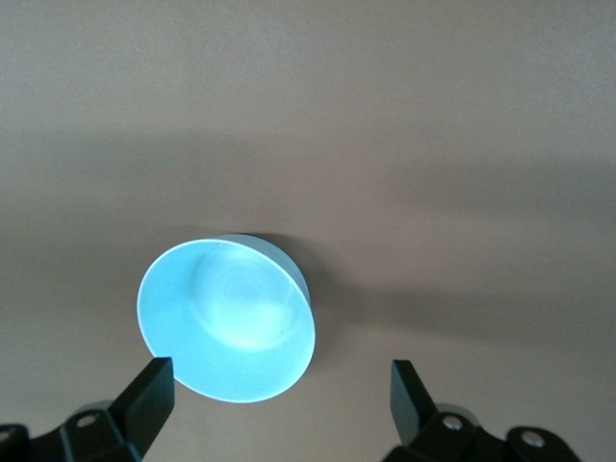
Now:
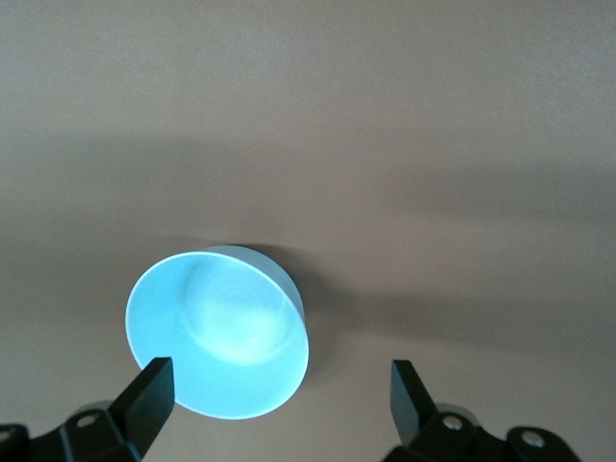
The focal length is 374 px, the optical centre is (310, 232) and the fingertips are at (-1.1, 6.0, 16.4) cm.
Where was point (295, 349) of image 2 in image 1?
[301, 335]
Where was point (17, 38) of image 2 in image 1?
[30, 33]
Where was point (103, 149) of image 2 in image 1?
[113, 141]
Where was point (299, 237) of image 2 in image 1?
[306, 226]
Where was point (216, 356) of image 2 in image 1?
[223, 343]
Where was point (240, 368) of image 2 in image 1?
[246, 354]
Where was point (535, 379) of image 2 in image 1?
[536, 373]
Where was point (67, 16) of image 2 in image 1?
[79, 10]
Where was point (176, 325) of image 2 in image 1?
[185, 312]
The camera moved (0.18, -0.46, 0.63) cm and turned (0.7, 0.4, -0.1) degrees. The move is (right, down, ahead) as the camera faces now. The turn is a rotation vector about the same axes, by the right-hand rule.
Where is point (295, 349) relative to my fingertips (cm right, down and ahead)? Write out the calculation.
Match in image 1: (301, 335)
Lens distortion: small
Corrected for the turn = (301, 335) rotated by (-0.7, -0.4, 0.1) degrees = (298, 340)
Disparity in y = 340 - 349 = -9 px, too small to triangulate
Depth by eye ≈ 25.0 cm
Right of the camera = (x - centre x) * depth / focal length = (295 - 310) * 25.0 / 374 = -1.0 cm
Down from the camera = (y - centre y) * depth / focal length = (349 - 232) * 25.0 / 374 = 7.8 cm
From the fingertips = (right, down, depth) - fingertips = (-1.0, 7.8, 25.0) - (-1.1, 6.0, 16.4) = (0.1, 1.8, 8.6) cm
Between the fingers? no
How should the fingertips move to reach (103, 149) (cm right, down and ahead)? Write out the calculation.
Match in image 1: (113, 141)
Lens distortion: small
Corrected for the turn = (113, 141) rotated by (-0.7, -0.4, 0.1) degrees = (110, 145)
Disparity in x = 110 - 103 = 7 px, too small to triangulate
Depth by eye ≈ 25.0 cm
Right of the camera ≈ -14.0 cm
Down from the camera ≈ -5.6 cm
From the fingertips = (right, down, depth) - fingertips = (-14.0, -5.6, 25.0) - (-1.1, 6.0, 16.4) = (-12.9, -11.6, 8.6) cm
Between the fingers? no
